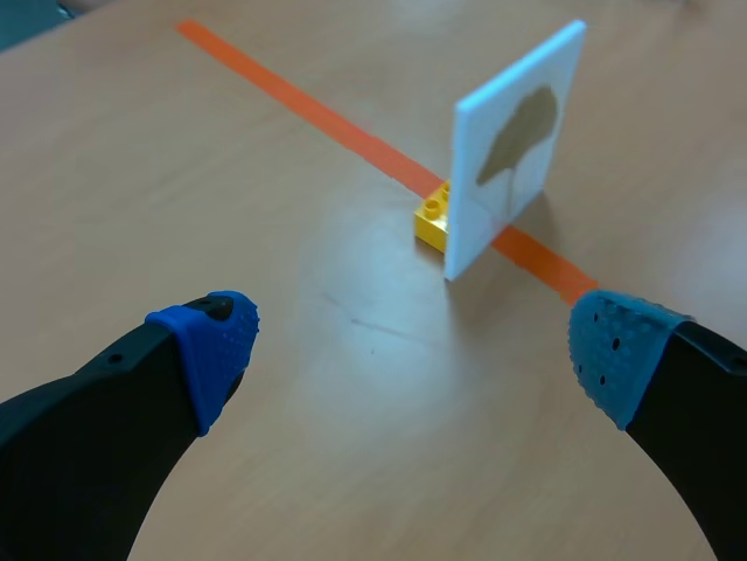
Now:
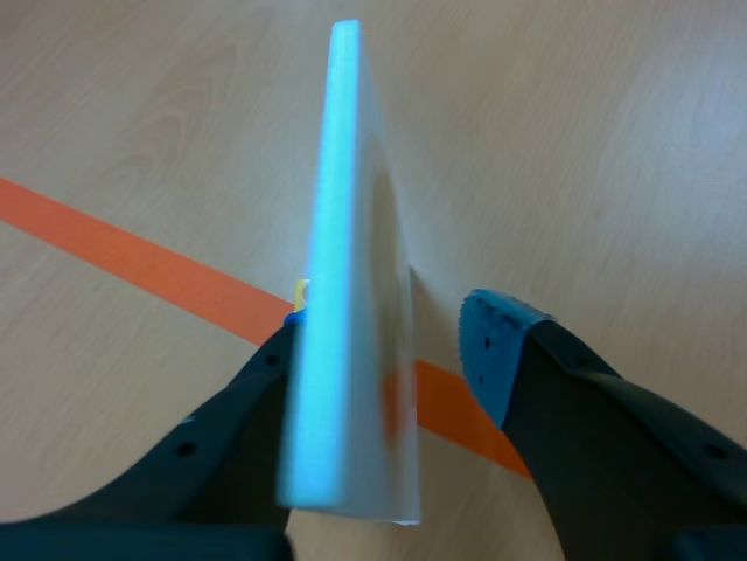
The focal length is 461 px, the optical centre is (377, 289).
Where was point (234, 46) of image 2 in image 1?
[434, 34]
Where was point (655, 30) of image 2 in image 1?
[711, 103]
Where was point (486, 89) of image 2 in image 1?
[593, 105]
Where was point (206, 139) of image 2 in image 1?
[404, 82]
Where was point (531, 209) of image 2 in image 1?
[600, 175]
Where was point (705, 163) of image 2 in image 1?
[714, 180]
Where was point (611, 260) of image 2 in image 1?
[639, 211]
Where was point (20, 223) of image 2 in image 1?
[270, 95]
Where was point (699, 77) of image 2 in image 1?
[729, 135]
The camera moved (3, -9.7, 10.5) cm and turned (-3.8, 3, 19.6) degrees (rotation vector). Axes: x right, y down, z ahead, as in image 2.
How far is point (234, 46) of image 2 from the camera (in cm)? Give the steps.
Match in image 1: (434, 34)
Lens distortion: small
Without the rotation = (434, 34) rotated by (3.8, -3, -19.6) degrees = (314, -7)
Disparity in x = 314 - 234 = 80 px
Pixels from centre = 314 - 377 = -63 px
Depth = (focal length × move right - pixels from centre × move ahead) / disparity = (461 × 3 - (-63) × 10.5) / 80 = (1383 - (-661.5)) / 80 = 2044.5 / 80 = 25.6 cm
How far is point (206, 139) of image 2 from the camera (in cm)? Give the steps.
Match in image 1: (404, 82)
Lens distortion: small
Without the rotation = (404, 82) rotated by (3.8, -3, -19.6) degrees = (302, 51)
Disparity in x = 302 - 206 = 96 px
Pixels from centre = 302 - 377 = -75 px
Depth = (focal length × move right - pixels from centre × move ahead) / disparity = (461 × 3 - (-75) × 10.5) / 96 = (1383 - (-787.5)) / 96 = 2170.5 / 96 = 22.6 cm
